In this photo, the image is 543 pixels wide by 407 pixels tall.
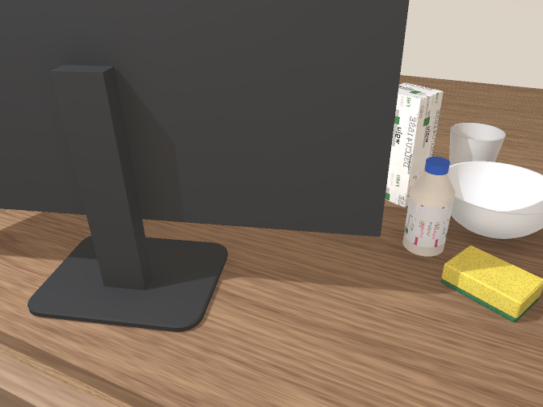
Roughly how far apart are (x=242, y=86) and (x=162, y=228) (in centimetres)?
33.7

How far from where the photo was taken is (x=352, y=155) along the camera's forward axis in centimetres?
47.3

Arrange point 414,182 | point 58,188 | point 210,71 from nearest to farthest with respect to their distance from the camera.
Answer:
1. point 210,71
2. point 58,188
3. point 414,182

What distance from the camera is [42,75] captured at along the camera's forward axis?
48.5 cm

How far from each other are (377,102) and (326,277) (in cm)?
25.8

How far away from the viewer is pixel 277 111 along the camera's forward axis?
0.463 meters

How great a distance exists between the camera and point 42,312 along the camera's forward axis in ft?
1.799

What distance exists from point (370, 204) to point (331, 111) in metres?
0.113

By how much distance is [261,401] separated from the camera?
17.63 inches

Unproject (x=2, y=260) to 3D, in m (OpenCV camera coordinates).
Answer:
(-0.380, 0.080, 0.654)

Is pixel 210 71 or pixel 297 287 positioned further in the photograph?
pixel 297 287

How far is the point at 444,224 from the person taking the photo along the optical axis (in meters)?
0.624

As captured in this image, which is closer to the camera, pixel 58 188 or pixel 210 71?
pixel 210 71

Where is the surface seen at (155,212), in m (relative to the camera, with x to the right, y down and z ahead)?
(-0.137, 0.011, 0.549)

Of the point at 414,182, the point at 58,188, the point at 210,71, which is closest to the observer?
the point at 210,71

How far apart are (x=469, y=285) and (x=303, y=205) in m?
0.233

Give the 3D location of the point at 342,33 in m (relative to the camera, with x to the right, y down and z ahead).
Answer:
(0.064, -0.153, 0.417)

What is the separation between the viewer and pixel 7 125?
0.522 meters

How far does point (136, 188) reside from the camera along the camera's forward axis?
536 millimetres

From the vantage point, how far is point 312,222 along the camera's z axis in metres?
0.521

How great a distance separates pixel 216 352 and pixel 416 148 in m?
0.433

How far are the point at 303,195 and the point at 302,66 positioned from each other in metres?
0.138
